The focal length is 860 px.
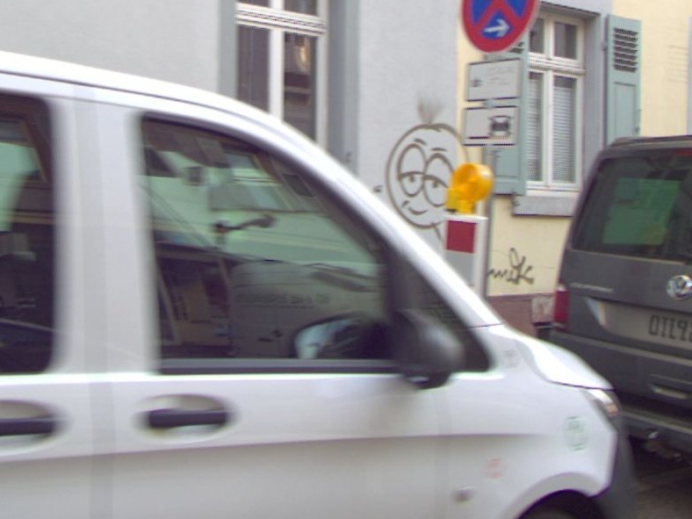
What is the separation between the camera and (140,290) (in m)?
1.85

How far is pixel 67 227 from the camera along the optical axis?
5.90 feet

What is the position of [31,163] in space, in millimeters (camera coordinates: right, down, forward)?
(-690, -201, 1800)

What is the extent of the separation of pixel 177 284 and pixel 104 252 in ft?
0.63

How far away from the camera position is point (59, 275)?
174cm

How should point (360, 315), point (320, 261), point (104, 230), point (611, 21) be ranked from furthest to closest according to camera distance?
point (611, 21) → point (360, 315) → point (320, 261) → point (104, 230)

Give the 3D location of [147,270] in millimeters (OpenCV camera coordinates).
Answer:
(-442, 25, 1876)

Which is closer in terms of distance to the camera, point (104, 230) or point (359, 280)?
point (104, 230)

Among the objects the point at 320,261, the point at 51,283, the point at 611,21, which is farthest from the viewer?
the point at 611,21

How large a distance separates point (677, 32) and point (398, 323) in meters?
8.76

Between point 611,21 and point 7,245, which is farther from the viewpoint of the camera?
point 611,21

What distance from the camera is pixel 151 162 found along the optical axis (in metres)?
1.92

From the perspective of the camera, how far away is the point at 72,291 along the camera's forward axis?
5.76 feet

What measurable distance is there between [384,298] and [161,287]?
29.9 inches

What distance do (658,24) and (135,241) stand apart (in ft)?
29.8

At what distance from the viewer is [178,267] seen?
187cm

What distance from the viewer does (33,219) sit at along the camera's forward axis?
1625mm

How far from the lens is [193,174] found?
6.28 ft

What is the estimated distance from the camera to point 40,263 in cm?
173

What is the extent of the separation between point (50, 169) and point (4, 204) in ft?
0.40

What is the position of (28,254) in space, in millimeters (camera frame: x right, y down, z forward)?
(-682, -10, 1773)

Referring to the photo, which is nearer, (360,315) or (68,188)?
(68,188)

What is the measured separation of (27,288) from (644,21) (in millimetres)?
9029
